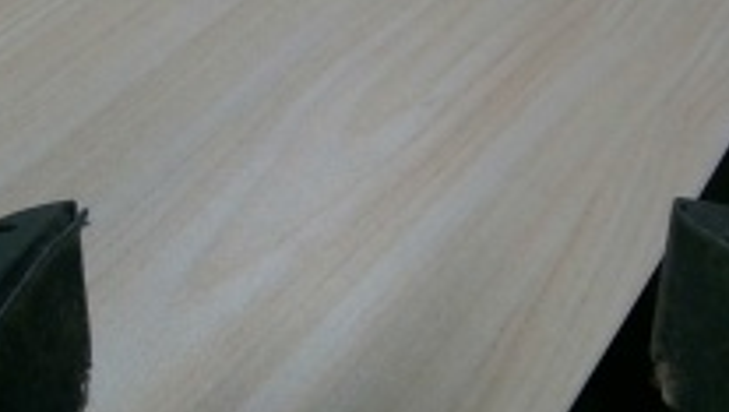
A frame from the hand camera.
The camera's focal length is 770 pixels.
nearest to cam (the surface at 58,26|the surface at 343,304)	The surface at 343,304.
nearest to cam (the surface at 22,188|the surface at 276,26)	The surface at 22,188.
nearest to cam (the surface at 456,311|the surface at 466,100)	The surface at 456,311.
